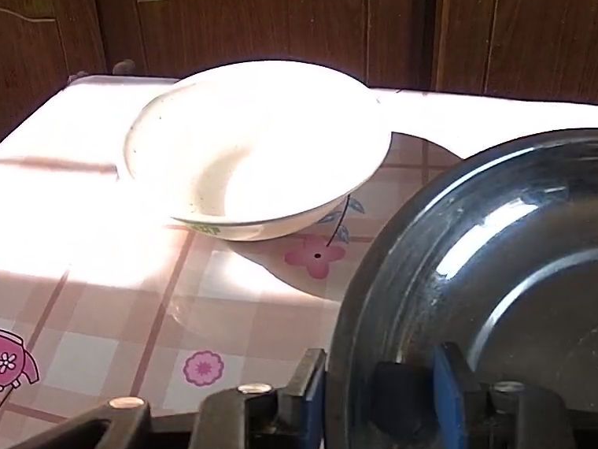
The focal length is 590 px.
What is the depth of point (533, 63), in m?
0.60
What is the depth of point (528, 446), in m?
0.08
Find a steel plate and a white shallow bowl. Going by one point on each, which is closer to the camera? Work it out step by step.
Steel plate: at (595, 268), depth ≈ 19.2 cm
White shallow bowl: at (250, 150), depth ≈ 35.6 cm
Comparison: 19.2 < 35.6
Closer: steel plate
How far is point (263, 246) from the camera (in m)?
0.32
